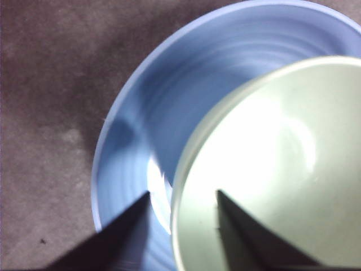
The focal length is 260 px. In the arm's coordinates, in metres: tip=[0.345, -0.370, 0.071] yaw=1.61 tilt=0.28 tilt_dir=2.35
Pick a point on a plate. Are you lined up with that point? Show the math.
Plate: pixel (163, 101)
Going straight down, the gripper lands at: (173, 173)
Gap right in the image ≈ -0.006 m
Gap up in the image ≈ 0.044 m
Image right, in the arm's axes = (cos(yaw), sin(yaw)) = (cos(1.61), sin(1.61)) = (-0.039, 0.999)
Image up, in the arm's axes = (-sin(yaw), cos(yaw)) = (-0.999, -0.039)
Move = gap right * image right + gap up * image up = -0.006 * (-0.039, 0.999) + 0.044 * (-0.999, -0.039) = (-0.044, -0.008) m
Goal = tip + move = (0.345, -0.370) + (-0.044, -0.008) = (0.301, -0.378) m
Length of the move = sqrt((-0.044)^2 + (-0.008)^2) = 0.045 m
Lined up (within 0.02 m)? 0.045 >= 0.02, so no
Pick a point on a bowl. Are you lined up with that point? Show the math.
Bowl: pixel (270, 169)
Going straight down, the gripper lands at: (173, 173)
Gap right in the image ≈ 0.062 m
Gap up in the image ≈ 0.000 m
Image right, in the arm's axes = (cos(yaw), sin(yaw)) = (cos(1.61), sin(1.61)) = (-0.039, 0.999)
Image up, in the arm's axes = (-sin(yaw), cos(yaw)) = (-0.999, -0.039)
Move = gap right * image right + gap up * image up = 0.062 * (-0.039, 0.999) + 0.000 * (-0.999, -0.039) = (-0.002, 0.062) m
Goal = tip + move = (0.345, -0.370) + (-0.002, 0.062) = (0.343, -0.308) m
Length of the move = sqrt((-0.002)^2 + 0.062^2) = 0.062 m
Lined up (within 0.02 m)? 0.062 >= 0.02, so no
